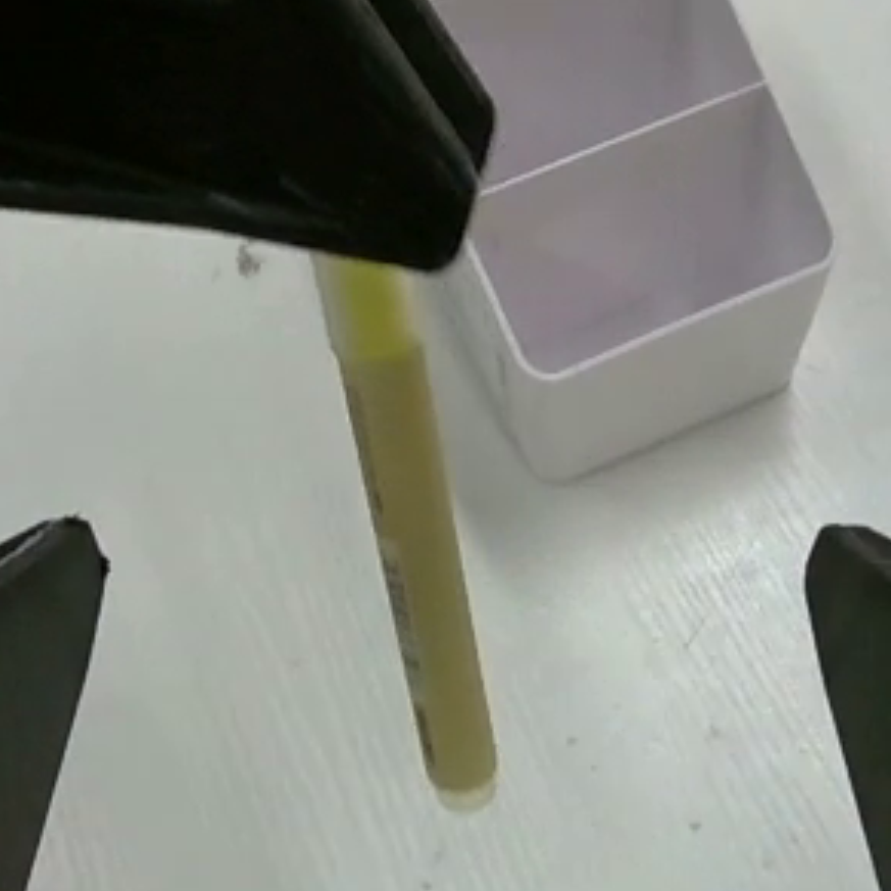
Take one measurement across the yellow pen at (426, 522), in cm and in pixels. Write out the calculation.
Physical size ≈ 1.0 cm
Edge pixels: (379, 533), (453, 516)
Size in the image = √((453 − 379)² + (533 − 516)²) = 76 px
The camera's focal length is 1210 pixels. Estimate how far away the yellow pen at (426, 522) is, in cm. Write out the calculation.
Depth = focal length × physical size ÷ size in the image = 1210 × 1.0 ÷ 76 = 15.9 cm
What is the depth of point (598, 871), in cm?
31.6
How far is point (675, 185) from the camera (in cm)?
34.2
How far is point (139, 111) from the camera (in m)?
0.124
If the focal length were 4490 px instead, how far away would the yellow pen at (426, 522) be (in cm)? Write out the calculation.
Depth = focal length × physical size ÷ size in the image = 4490 × 1.0 ÷ 76 = 59.1 cm
